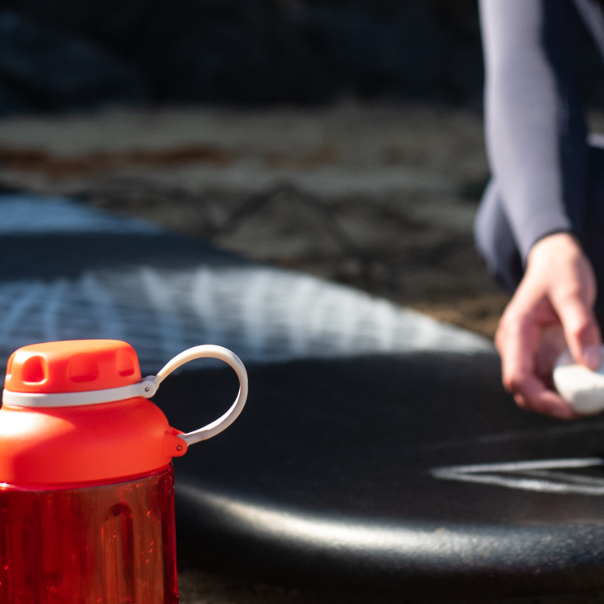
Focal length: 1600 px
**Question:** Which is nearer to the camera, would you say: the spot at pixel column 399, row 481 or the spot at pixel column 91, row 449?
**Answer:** the spot at pixel column 91, row 449

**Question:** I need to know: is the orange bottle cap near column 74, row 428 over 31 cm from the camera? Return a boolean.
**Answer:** true

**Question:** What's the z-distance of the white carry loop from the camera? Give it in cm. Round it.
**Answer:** 66 cm

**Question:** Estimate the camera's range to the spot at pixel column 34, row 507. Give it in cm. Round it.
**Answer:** 66 cm

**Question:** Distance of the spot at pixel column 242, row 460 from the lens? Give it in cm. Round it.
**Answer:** 92 cm

